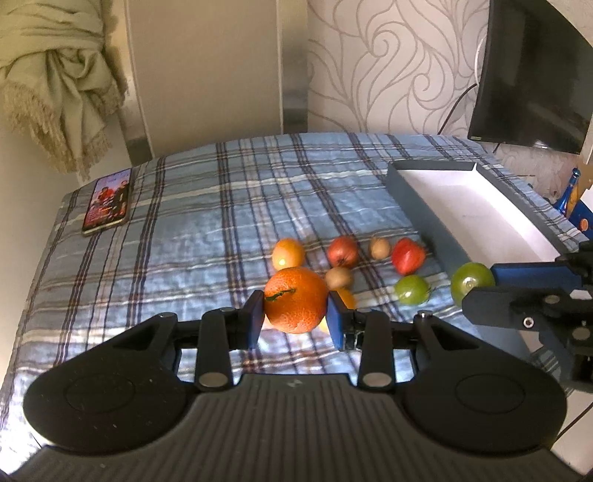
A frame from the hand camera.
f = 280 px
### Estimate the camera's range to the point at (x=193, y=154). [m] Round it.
0.42 m

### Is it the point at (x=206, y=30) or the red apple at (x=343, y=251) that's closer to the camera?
the red apple at (x=343, y=251)

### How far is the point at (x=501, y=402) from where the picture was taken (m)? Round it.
0.04 m

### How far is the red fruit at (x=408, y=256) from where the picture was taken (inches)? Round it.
10 in

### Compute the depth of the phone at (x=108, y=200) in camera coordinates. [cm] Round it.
36 cm

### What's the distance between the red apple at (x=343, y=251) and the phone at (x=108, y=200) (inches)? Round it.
14 in

